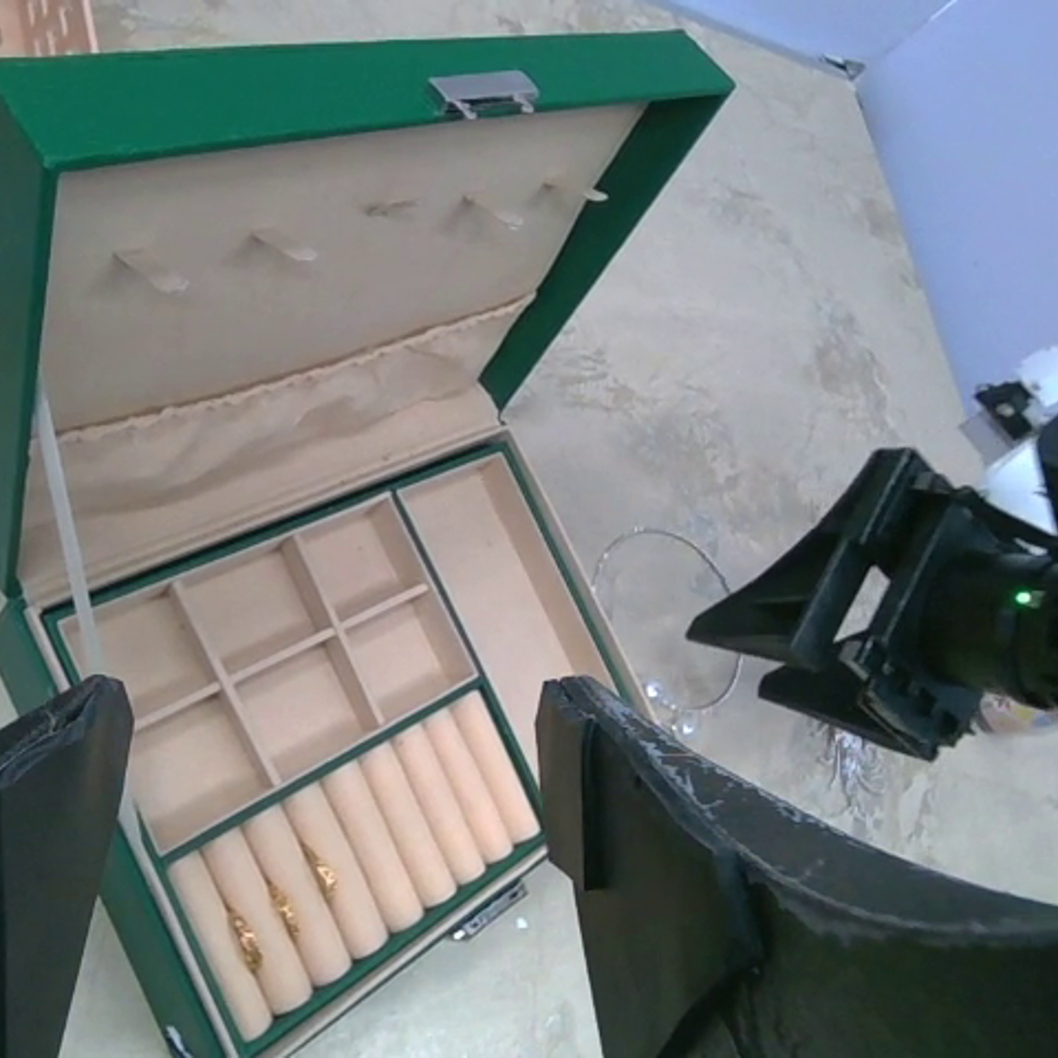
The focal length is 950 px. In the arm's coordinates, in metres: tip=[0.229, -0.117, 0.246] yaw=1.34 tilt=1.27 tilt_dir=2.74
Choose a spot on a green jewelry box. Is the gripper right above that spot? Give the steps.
Green jewelry box: pixel (307, 230)
Where the gripper would land: (60, 828)
Offset right in the image ≈ 0.015 m
Offset up in the image ≈ 0.144 m
Image right, in the arm's axes = (cos(yaw), sin(yaw)) = (cos(1.34), sin(1.34)) = (0.229, 0.973)
Image up, in the arm's axes = (-sin(yaw), cos(yaw)) = (-0.973, 0.229)
Move = offset right · image right + offset up · image up = 0.015 · (0.229, 0.973) + 0.144 · (-0.973, 0.229) = (-0.137, 0.048) m
New position = tip + move = (0.229, -0.117) + (-0.137, 0.048) = (0.092, -0.069) m
Distance to move = √((-0.137)² + 0.048²) = 0.145 m
Lined up (within 0.02 m)? 0.145 ≥ 0.02, so no
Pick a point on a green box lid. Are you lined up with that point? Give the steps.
Green box lid: pixel (87, 111)
Where the gripper would land: (60, 828)
Offset right in the image ≈ -0.050 m, after correcting for the viewing angle (in raw pixels, the point is right of the landing spot)
Offset up in the image ≈ 0.109 m
Image right, in the arm's axes = (cos(yaw), sin(yaw)) = (cos(1.34), sin(1.34)) = (0.229, 0.973)
Image up, in the arm's axes = (-sin(yaw), cos(yaw)) = (-0.973, 0.229)
Move = offset right · image right + offset up · image up = -0.050 · (0.229, 0.973) + 0.109 · (-0.973, 0.229) = (-0.118, -0.024) m
New position = tip + move = (0.229, -0.117) + (-0.118, -0.024) = (0.111, -0.141) m
Distance to move = √((-0.118)² + (-0.024)²) = 0.120 m
Lined up (within 0.02 m)? 0.120 ≥ 0.02, so no
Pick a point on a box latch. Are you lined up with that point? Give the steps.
Box latch: pixel (474, 93)
Where the gripper would land: (60, 828)
Offset right in the image ≈ 0.034 m
Offset up in the image ≈ 0.151 m
Image right, in the arm's axes = (cos(yaw), sin(yaw)) = (cos(1.34), sin(1.34)) = (0.229, 0.973)
Image up, in the arm's axes = (-sin(yaw), cos(yaw)) = (-0.973, 0.229)
Move = offset right · image right + offset up · image up = 0.034 · (0.229, 0.973) + 0.151 · (-0.973, 0.229) = (-0.139, 0.068) m
New position = tip + move = (0.229, -0.117) + (-0.139, 0.068) = (0.090, -0.049) m
Distance to move = √((-0.139)² + 0.068²) = 0.155 m
Lined up (within 0.02 m)? 0.155 ≥ 0.02, so no
